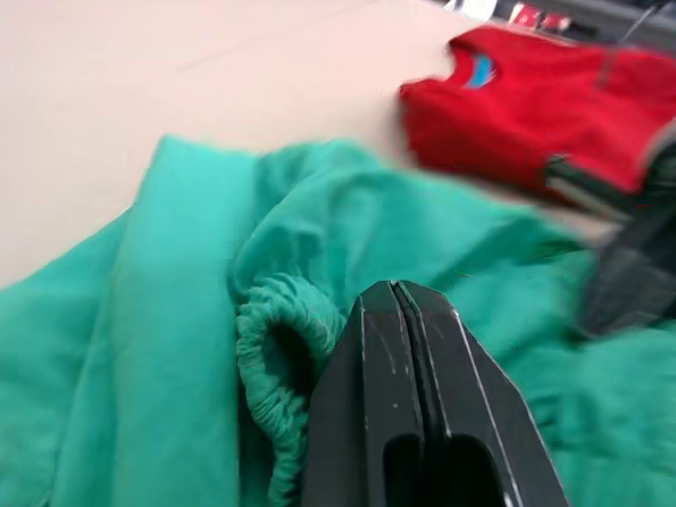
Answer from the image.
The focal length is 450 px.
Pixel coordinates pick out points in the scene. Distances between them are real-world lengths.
Straight-line distance, pixel (183, 498) to pixel (307, 235): 2.2 inches.
distance from pixel (148, 374) to pixel (166, 417) is roughly 0.3 inches
Of pixel (602, 306) and pixel (81, 434), the one in front from the camera's view is pixel (81, 434).
